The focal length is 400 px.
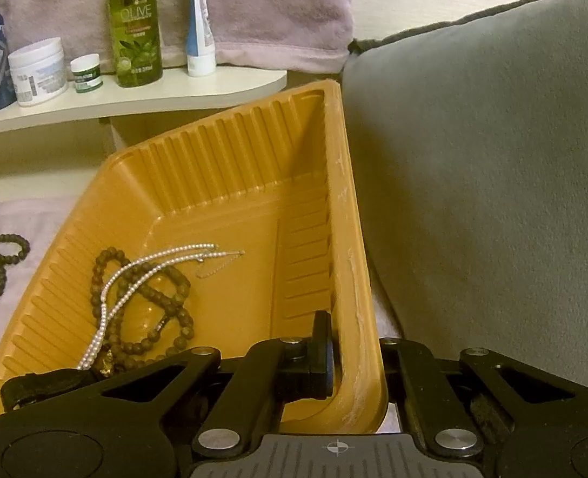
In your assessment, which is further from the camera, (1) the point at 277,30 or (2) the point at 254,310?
(1) the point at 277,30

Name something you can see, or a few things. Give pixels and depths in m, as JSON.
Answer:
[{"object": "shelf", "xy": [149, 100], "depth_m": 0.327}]

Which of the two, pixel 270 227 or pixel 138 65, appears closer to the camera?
pixel 270 227

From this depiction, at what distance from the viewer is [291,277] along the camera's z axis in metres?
0.23

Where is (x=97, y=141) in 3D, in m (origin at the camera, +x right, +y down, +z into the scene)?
(-0.242, -0.114, 0.442)

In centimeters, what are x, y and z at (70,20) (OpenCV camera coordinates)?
(-24.3, -22.4, 33.5)

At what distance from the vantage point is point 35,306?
0.619 feet

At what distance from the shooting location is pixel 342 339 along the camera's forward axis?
107mm

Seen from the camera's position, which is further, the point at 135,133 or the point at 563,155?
the point at 135,133

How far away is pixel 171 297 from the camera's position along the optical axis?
264 millimetres

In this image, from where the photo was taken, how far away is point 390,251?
0.844ft

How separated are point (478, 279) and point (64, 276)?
0.24 meters

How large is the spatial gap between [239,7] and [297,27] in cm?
6.1

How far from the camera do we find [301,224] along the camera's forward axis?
0.26 meters

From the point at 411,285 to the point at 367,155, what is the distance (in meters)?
0.10

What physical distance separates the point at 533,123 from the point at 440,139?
6.0cm

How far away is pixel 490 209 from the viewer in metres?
0.18

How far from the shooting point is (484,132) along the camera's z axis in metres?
0.19
